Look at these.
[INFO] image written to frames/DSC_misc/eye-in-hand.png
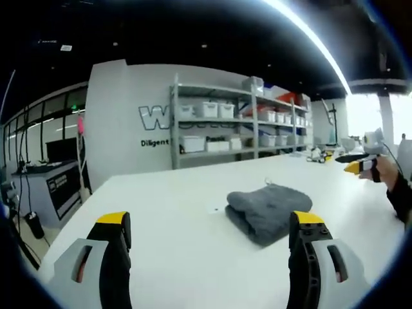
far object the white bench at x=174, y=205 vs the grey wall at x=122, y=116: the grey wall
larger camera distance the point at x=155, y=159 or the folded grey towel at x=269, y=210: the point at x=155, y=159
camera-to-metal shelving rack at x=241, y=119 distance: 239cm
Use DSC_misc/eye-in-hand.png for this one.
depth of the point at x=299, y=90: 365cm
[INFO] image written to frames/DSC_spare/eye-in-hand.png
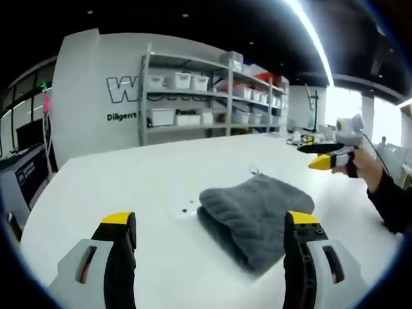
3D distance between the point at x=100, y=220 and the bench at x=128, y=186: 15cm
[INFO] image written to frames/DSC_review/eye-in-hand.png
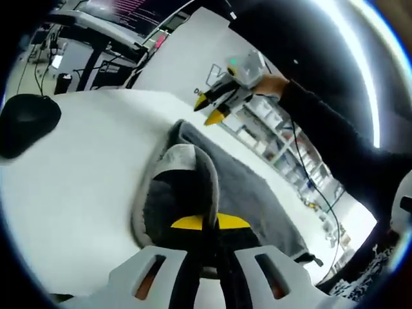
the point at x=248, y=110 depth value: 277cm
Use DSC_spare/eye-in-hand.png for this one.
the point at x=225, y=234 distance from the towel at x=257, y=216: 7cm
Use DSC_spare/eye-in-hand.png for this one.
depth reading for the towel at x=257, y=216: 18cm
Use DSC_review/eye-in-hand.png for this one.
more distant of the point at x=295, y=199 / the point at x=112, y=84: the point at x=112, y=84
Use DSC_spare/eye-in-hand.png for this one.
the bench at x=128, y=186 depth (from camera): 33cm
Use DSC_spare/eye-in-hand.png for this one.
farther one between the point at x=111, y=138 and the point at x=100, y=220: the point at x=111, y=138
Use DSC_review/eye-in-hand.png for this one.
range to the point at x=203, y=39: 201cm
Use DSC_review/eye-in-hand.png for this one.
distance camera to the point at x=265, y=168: 90cm
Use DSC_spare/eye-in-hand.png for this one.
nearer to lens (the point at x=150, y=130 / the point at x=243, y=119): the point at x=150, y=130
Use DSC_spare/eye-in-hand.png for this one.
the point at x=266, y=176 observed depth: 31cm
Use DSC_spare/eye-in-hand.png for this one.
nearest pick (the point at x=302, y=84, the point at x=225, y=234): the point at x=225, y=234
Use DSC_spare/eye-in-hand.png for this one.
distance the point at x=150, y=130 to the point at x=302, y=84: 587cm
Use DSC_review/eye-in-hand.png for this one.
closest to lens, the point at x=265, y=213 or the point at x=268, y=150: the point at x=265, y=213
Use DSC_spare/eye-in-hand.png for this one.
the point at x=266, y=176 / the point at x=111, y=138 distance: 237cm
